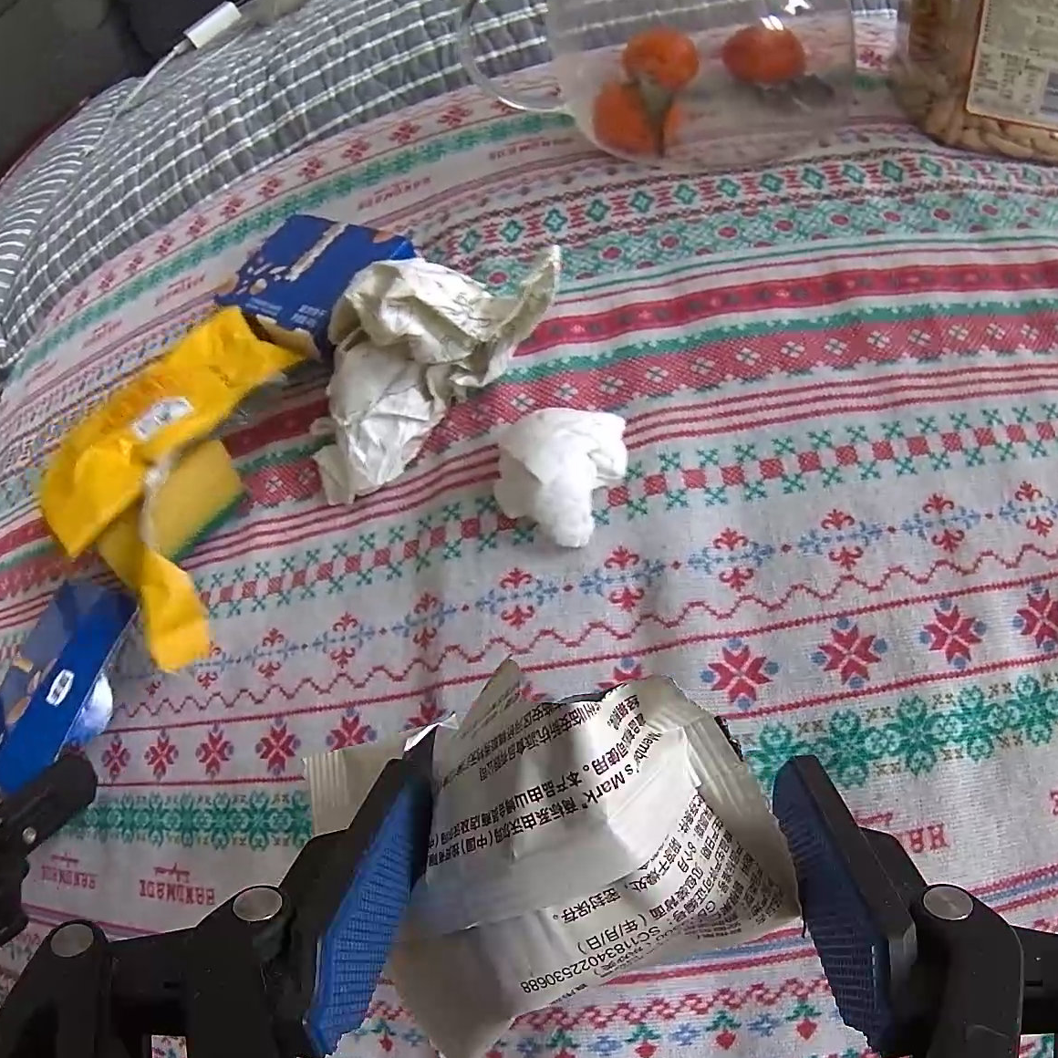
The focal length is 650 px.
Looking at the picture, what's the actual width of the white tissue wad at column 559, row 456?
Approximately 0.03m.
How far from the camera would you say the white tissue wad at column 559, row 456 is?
Approximately 0.17m.
